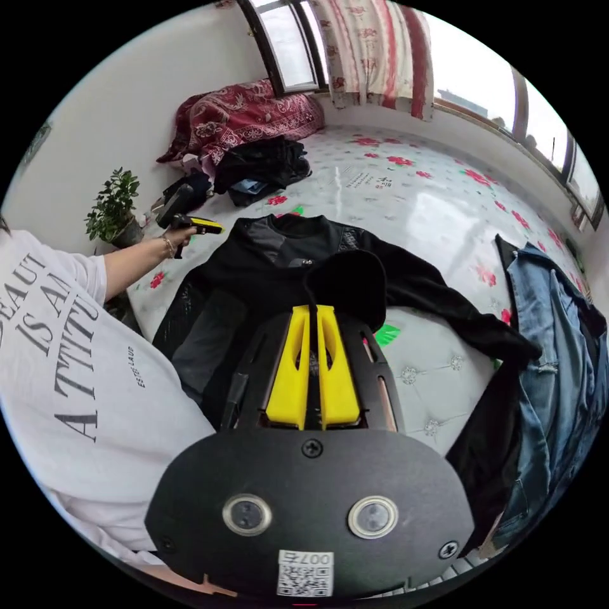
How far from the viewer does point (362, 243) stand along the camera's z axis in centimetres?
50.7

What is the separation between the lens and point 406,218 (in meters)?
0.564

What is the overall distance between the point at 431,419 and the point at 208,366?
1.910ft

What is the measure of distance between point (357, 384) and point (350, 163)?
1.217 meters

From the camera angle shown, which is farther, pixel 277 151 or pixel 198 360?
pixel 277 151

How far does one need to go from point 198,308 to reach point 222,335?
0.501ft

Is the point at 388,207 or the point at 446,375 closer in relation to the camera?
the point at 446,375

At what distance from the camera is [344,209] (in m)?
0.631

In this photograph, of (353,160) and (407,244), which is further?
(353,160)

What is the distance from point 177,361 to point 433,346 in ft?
2.326

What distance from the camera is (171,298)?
0.588 meters

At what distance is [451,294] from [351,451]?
0.508m

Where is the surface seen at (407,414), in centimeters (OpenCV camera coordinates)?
(23.1, 23.6, 32.6)

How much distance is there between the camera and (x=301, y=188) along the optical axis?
759mm

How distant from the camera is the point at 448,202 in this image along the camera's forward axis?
1.916ft

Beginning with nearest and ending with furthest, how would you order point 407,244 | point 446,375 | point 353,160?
point 446,375 → point 407,244 → point 353,160

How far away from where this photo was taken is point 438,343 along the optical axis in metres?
0.372

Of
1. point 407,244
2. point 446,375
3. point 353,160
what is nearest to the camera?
point 446,375

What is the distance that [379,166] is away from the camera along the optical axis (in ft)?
2.571

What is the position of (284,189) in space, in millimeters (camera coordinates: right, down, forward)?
(-110, -615, 777)

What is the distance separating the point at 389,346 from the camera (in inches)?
15.63

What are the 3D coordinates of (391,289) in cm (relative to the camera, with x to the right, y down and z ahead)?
(21.4, -5.3, 41.6)

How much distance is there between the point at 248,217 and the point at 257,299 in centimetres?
47.4
